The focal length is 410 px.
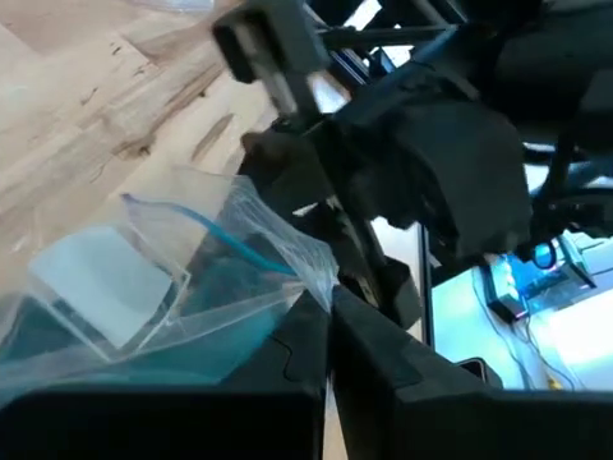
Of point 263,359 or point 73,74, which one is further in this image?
point 73,74

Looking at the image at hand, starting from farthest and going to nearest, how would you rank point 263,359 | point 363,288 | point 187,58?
point 187,58
point 363,288
point 263,359

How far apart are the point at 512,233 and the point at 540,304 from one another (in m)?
2.61

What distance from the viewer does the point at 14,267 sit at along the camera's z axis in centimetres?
17.5

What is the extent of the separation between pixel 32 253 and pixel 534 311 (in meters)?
2.72

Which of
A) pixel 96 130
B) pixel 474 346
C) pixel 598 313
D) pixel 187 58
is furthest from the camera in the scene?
pixel 598 313

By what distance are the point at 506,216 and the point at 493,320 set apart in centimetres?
225.1

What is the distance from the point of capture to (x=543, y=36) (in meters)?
0.17

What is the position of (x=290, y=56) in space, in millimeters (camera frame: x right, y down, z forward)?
(-7, -68, 162)

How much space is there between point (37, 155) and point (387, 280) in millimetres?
197

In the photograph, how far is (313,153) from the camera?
0.586ft

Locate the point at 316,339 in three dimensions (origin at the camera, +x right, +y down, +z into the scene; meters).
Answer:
(0.002, 0.019, 0.074)

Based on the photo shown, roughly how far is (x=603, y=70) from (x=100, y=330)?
221 mm

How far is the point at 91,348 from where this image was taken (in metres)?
0.17

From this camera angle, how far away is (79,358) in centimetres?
16.6

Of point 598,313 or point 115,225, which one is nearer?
point 115,225

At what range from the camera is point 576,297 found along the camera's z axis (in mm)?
2422

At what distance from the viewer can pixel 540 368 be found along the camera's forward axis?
225.2 cm

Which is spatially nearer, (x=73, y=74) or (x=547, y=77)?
(x=547, y=77)

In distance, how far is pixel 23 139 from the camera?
0.693 ft

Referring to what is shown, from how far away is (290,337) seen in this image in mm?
73

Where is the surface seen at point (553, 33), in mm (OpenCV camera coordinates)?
(98, -78, 172)

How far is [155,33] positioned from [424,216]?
12.00 inches
